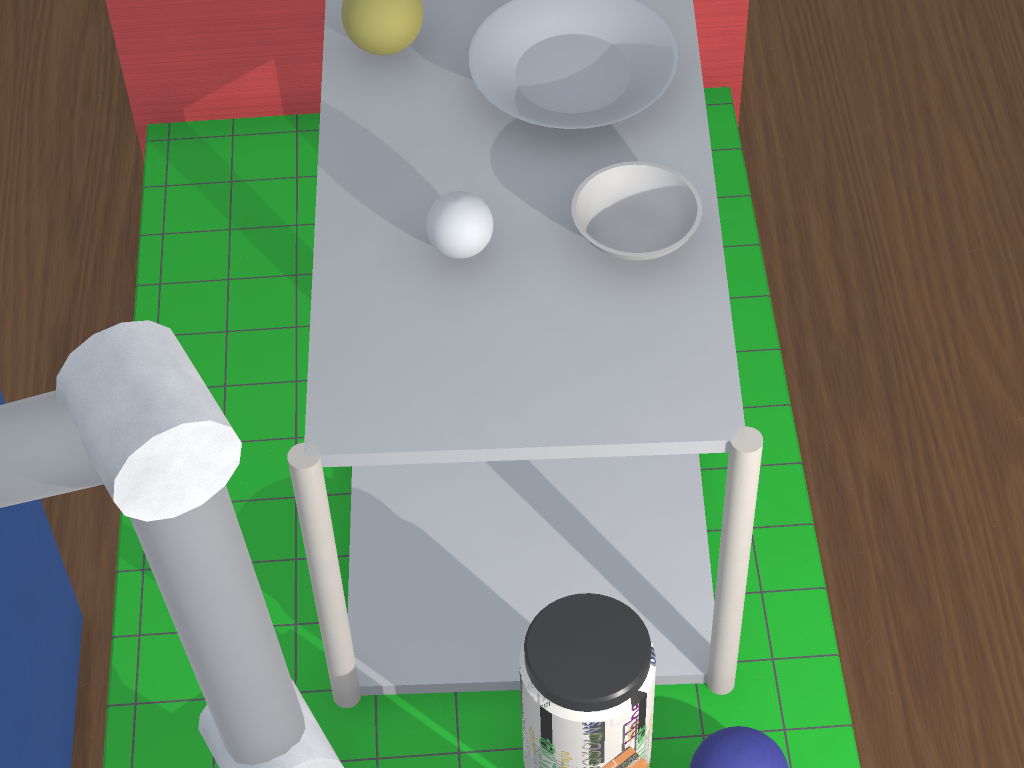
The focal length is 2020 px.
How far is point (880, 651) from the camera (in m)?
2.38
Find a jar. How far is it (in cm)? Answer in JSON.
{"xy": [586, 683], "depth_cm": 125.1}
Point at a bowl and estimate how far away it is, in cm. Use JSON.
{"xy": [636, 210], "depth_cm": 130.9}
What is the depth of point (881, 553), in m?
2.46
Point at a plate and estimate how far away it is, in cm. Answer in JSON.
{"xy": [573, 60], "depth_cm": 139.9}
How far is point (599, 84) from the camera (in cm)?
138.3
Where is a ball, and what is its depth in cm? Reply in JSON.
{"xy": [459, 224], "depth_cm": 126.0}
